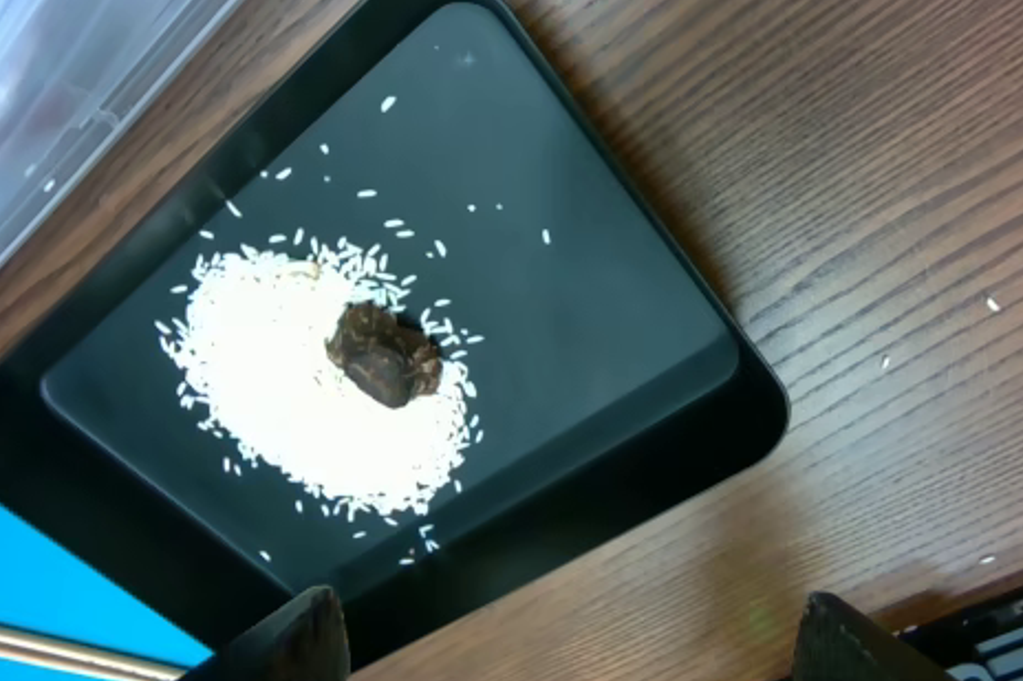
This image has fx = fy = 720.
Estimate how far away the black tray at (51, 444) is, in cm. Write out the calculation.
Actual span ≈ 19.9 cm
Edge pixels: (180, 185), (554, 565)
Span in pixels = √((554 - 180)² + (565 - 185)²) = 533 px
Depth = focal length × actual span / span in pixels = 720 × 19.9 / 533 = 26.9 cm
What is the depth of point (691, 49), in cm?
22.1
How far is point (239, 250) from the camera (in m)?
0.260
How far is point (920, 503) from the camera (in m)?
0.307
